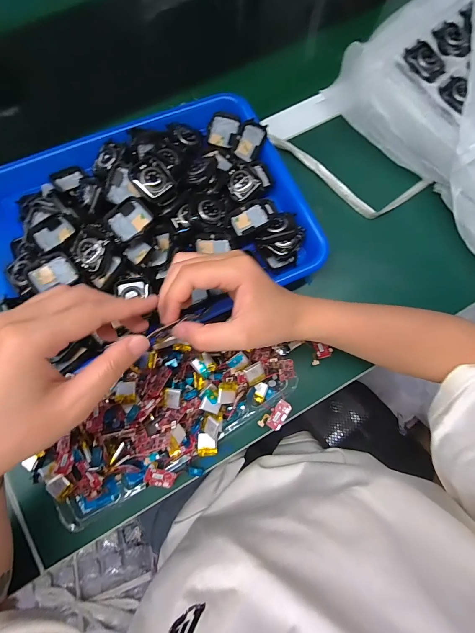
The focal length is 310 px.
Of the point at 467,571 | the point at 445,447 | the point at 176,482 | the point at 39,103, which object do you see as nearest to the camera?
the point at 467,571

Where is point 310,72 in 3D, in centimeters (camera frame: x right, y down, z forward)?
(19.8, -66.3, 85.1)

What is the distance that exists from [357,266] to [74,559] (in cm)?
92.2

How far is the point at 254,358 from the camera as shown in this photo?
310 millimetres

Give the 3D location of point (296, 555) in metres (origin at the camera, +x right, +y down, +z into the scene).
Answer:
(0.044, 0.178, 0.234)

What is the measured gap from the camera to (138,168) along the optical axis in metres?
0.31

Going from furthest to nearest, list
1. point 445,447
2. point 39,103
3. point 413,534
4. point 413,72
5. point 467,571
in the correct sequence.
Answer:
point 39,103, point 413,72, point 445,447, point 413,534, point 467,571

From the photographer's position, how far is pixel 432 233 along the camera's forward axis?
15.92 inches

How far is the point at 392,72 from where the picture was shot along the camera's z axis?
350mm

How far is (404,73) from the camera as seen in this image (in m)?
0.34

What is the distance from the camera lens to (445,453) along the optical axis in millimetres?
264

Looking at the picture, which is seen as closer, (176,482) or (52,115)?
(176,482)

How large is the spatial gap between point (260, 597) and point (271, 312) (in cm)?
19.6

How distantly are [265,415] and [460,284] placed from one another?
29.7 centimetres

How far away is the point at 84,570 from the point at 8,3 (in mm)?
1124

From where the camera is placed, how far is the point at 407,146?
1.229ft

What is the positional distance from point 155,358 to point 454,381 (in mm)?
284

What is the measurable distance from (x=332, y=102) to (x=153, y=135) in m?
0.22

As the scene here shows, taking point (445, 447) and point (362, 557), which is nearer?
point (362, 557)

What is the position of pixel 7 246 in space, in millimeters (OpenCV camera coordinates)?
(-245, -75, 333)

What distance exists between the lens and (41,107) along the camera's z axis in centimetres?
63.4

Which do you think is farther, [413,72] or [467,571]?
[413,72]

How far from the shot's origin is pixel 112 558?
0.76 metres
